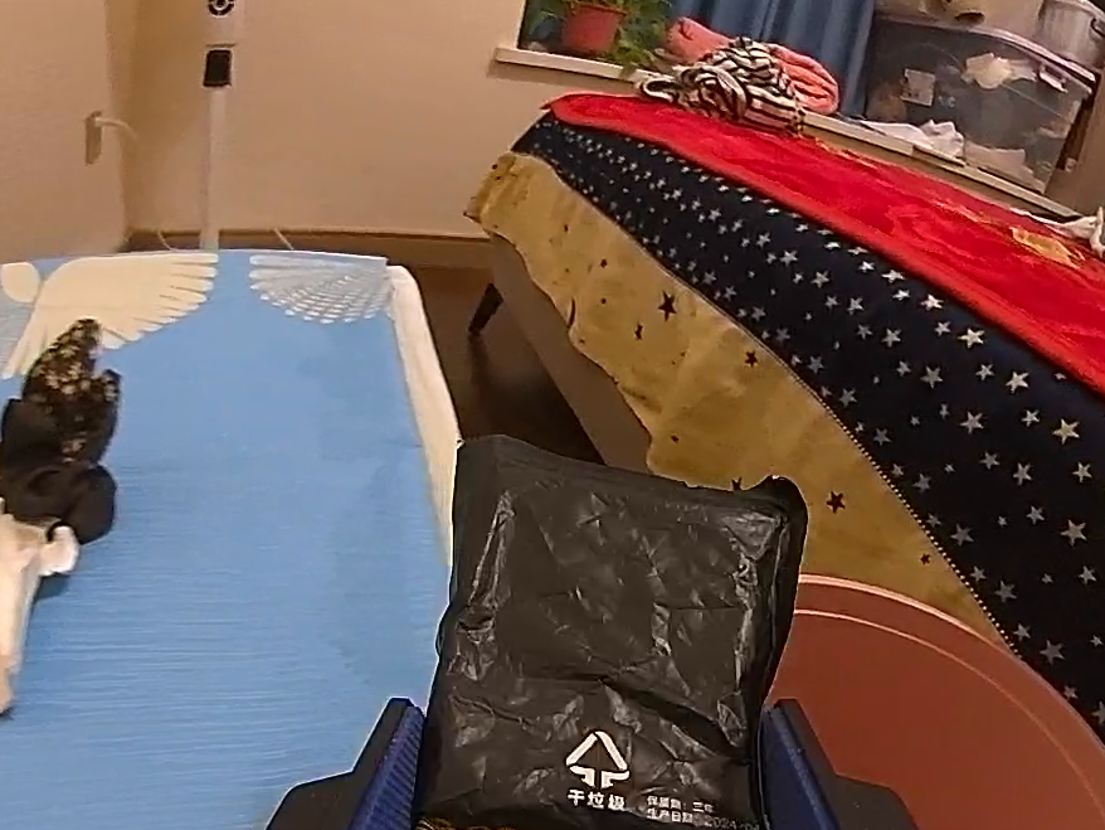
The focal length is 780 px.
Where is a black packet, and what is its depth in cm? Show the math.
Pixel: (621, 611)
Endpoints: (439, 650), (767, 689)
Span in pixels = √((767 - 439)² + (689 - 650)²) = 330 px
Real span ≈ 5.4 cm
Depth = focal length · real span / span in pixels = 780 · 5.4 / 330 = 12.8 cm
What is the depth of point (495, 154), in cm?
150.5
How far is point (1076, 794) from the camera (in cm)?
28.7
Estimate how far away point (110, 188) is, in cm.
112.7
